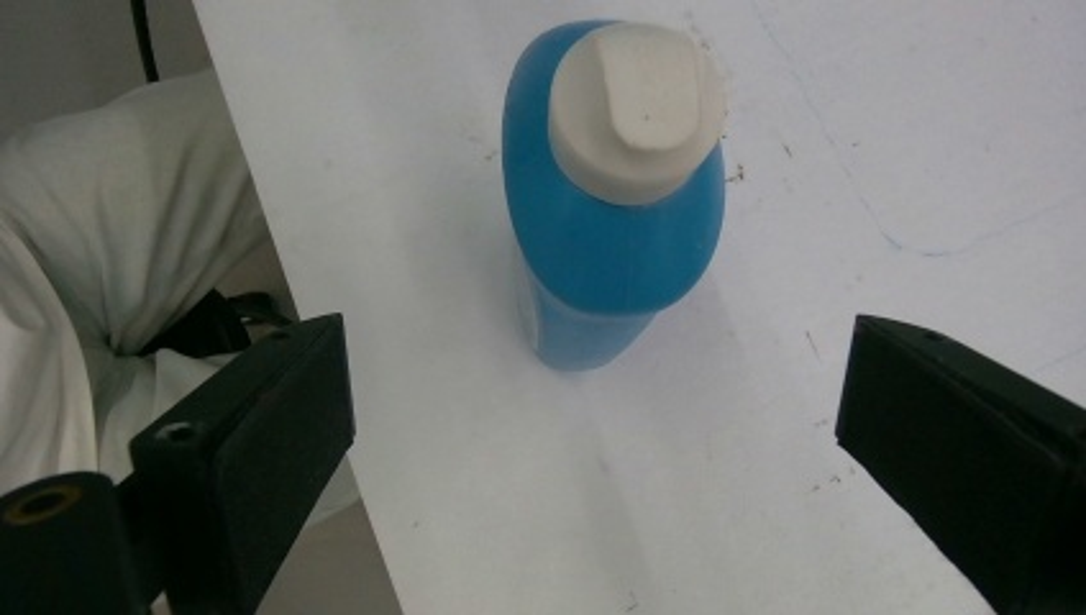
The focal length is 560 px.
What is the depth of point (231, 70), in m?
0.306
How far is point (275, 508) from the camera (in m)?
0.073
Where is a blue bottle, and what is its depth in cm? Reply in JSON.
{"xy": [613, 160], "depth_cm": 9.6}
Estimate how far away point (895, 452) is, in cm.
8.5
